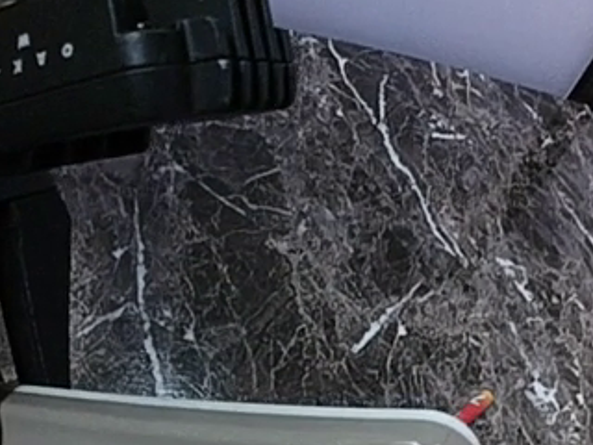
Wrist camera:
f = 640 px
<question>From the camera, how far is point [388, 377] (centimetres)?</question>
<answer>38.0 centimetres</answer>
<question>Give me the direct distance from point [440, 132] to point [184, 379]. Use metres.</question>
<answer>0.353 metres</answer>
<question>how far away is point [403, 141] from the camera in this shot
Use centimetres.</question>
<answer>55.0 centimetres</answer>
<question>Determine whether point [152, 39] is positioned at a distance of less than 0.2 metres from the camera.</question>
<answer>Yes</answer>
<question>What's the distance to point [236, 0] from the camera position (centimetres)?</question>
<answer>8.4 centimetres</answer>
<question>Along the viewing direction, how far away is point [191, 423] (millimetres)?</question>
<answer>103 millimetres</answer>
